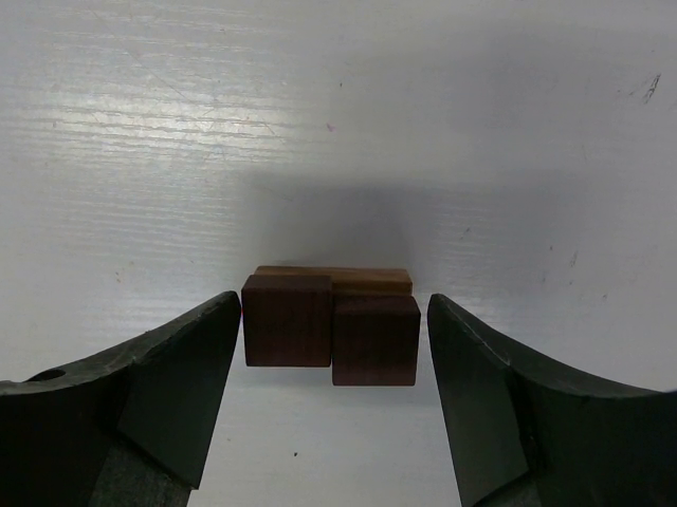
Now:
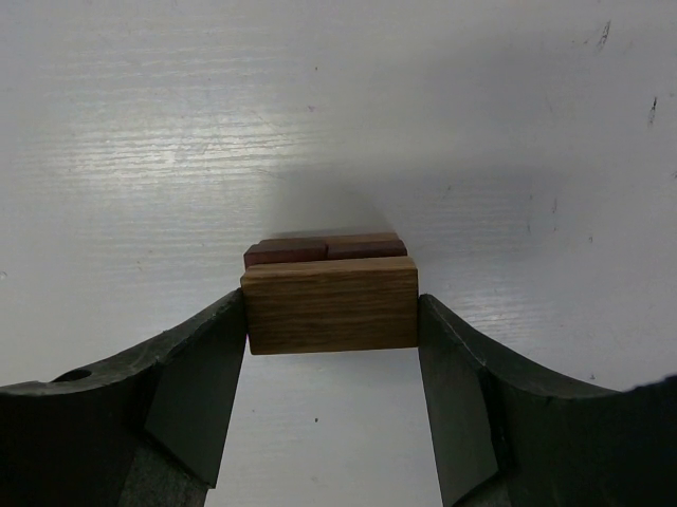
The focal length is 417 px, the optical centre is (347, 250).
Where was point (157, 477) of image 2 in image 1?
on the gripper
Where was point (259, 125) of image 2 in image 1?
[269, 138]
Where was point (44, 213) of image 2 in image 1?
[12, 209]
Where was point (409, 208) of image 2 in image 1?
[423, 245]
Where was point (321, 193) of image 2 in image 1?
[329, 220]
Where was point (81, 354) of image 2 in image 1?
[42, 365]
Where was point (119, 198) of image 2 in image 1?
[101, 200]
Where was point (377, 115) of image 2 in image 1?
[400, 143]
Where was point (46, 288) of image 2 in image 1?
[6, 291]
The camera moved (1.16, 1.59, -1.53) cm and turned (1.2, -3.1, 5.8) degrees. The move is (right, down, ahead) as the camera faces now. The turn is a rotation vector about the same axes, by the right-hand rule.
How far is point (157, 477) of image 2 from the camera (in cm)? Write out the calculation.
Match in image 1: it moves with the camera, so can't triangulate
Depth by eye ≈ 8.0 cm
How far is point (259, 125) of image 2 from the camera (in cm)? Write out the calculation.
Match in image 1: (269, 138)
Lens distortion: small
Corrected for the turn = (269, 138) rotated by (-1.2, 3.1, -5.8) degrees = (282, 155)
Shift in y = 155 − 125 = 30 px
Pixels from centre = 155 − 250 = -95 px
Depth = (focal length × move down − pixels from centre × move ahead) ÷ shift = (417 × 1.59 − (-95) × (-1.53)) ÷ 30 = (663.03 − 145.35) ÷ 30 = 517.68 ÷ 30 = 17.3 cm
